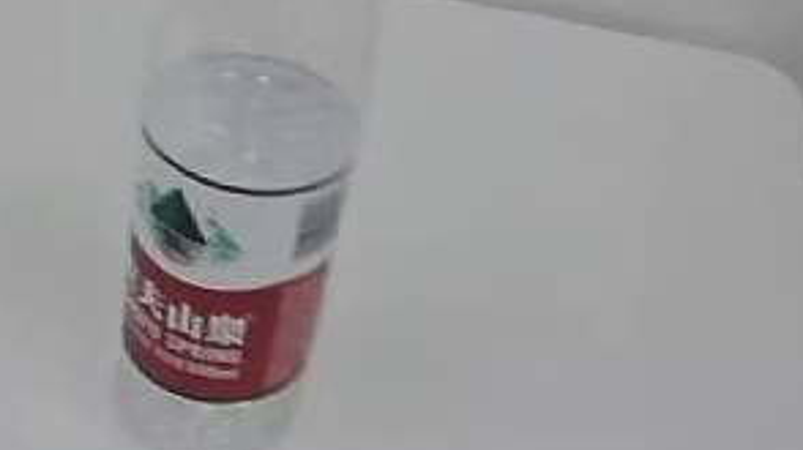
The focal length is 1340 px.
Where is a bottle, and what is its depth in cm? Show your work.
Location: (269, 23)
Edge pixels: (144, 102), (359, 139)
Size in pixels = sqrt((359 - 144)**2 + (139 - 102)**2) = 218 px
Real size ~ 6.0 cm
Depth = focal length * real size / size in pixels = 1340 * 6.0 / 218 = 36.9 cm
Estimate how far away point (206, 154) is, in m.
0.361
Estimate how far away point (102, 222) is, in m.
0.527
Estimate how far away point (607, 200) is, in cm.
58.3
